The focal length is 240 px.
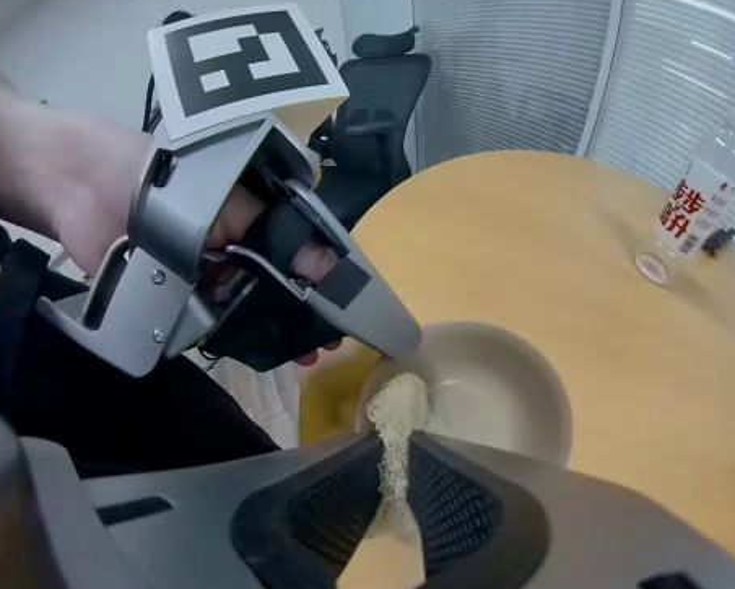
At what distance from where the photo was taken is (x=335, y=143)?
132.6 centimetres

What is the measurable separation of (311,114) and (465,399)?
17.7cm

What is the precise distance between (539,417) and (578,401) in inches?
2.56

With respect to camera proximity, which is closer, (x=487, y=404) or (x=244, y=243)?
(x=244, y=243)

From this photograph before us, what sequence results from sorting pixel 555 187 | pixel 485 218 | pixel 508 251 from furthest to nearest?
1. pixel 555 187
2. pixel 485 218
3. pixel 508 251

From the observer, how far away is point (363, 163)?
3.950 feet

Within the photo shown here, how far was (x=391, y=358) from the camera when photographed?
0.443 feet

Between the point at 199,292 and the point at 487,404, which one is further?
the point at 487,404

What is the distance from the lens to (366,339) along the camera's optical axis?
11.7 centimetres

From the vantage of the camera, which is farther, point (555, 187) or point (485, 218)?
point (555, 187)

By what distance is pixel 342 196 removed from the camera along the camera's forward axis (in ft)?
3.616

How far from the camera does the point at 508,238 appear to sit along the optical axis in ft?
0.905

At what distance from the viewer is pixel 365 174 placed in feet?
4.060

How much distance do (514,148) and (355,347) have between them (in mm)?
1159

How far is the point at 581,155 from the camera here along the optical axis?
0.608m

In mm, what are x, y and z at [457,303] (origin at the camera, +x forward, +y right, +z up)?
(224, 86, -8)

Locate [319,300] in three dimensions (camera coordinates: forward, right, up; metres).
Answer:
(0.099, -0.019, -0.002)

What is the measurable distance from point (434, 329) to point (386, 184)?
110.4 cm

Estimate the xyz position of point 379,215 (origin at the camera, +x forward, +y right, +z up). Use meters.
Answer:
(0.342, 0.016, 0.112)

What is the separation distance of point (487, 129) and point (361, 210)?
2.372 feet

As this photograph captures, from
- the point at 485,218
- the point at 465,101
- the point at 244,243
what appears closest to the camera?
the point at 244,243

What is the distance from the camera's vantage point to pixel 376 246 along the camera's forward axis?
0.973 ft

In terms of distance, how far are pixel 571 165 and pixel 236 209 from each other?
2.198 feet
